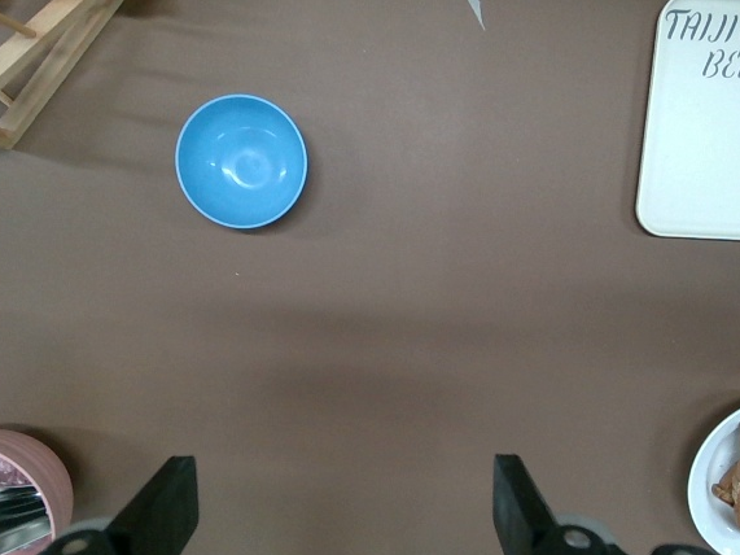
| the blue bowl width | 14 centimeters. |
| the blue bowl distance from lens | 55 centimeters. |
